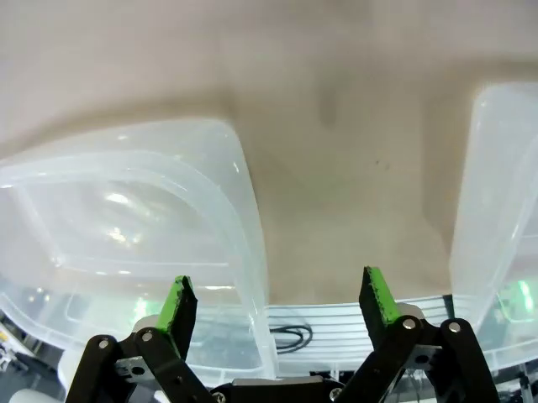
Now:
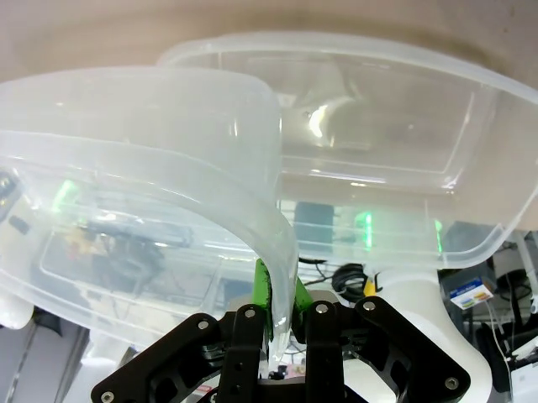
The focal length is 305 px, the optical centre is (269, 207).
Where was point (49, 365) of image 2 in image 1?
out of view
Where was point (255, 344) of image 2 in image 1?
on the gripper
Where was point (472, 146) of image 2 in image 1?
out of view
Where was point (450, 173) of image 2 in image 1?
out of view
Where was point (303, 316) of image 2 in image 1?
on the gripper
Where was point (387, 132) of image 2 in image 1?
out of view
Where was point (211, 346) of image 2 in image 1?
on the gripper
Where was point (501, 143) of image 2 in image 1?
out of view
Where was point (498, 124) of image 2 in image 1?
out of view
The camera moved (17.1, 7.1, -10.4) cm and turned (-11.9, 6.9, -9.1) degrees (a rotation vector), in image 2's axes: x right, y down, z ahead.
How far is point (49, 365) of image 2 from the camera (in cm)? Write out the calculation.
Same point in image 1: out of view, so can't triangulate
Estimated depth ≈ 220.3 cm
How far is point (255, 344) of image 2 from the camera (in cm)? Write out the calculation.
Same point in image 1: it moves with the camera, so can't triangulate
Estimated depth ≈ 9.2 cm
